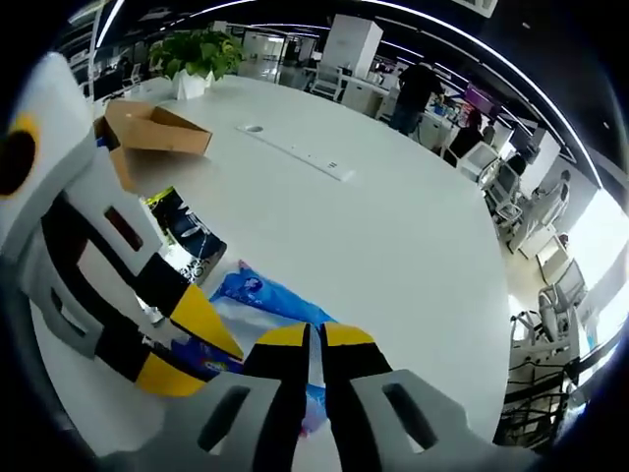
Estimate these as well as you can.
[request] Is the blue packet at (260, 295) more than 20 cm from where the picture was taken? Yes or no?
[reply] No
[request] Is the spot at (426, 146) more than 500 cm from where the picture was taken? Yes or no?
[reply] No
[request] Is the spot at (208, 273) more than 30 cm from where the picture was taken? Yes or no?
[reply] No
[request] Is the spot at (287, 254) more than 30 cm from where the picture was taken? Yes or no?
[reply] No
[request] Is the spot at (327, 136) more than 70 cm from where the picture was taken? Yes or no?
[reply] No
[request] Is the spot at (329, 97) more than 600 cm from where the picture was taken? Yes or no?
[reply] No
